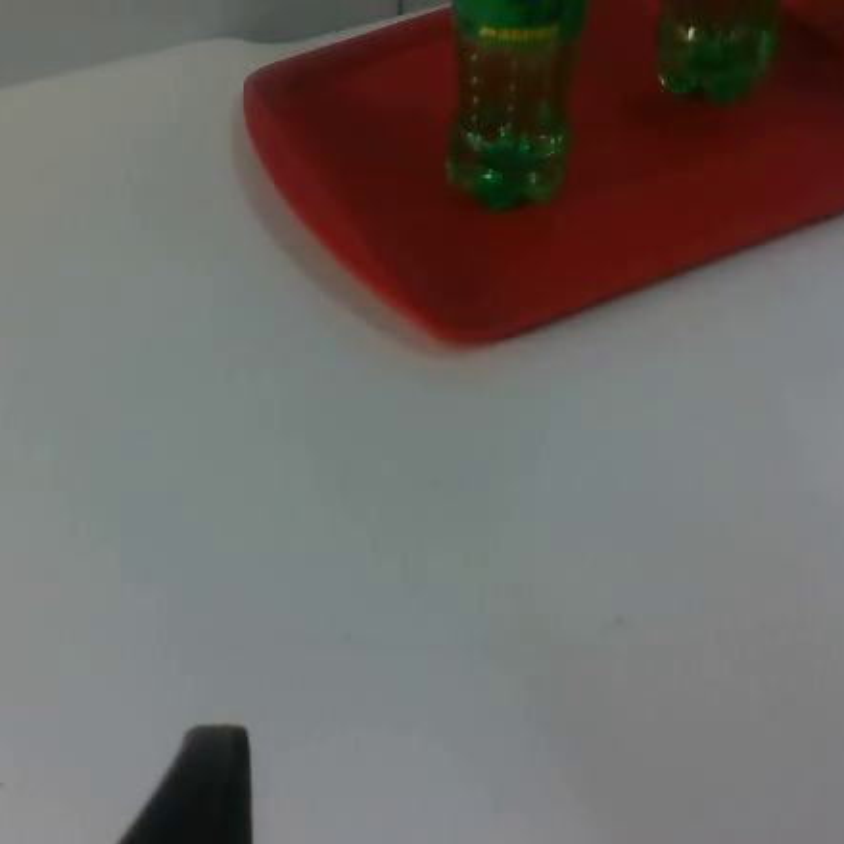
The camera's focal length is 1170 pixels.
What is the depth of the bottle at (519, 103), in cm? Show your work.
Actual span ≈ 5.2 cm
Edge pixels: (459, 101), (566, 105)
Span in pixels = √((566 - 459)² + (105 - 101)²) = 107 px
Distance from the camera = focal length · actual span / span in pixels = 1170 · 5.2 / 107 = 56.9 cm
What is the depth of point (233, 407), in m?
0.54
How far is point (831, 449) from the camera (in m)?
0.50
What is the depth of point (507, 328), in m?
0.55
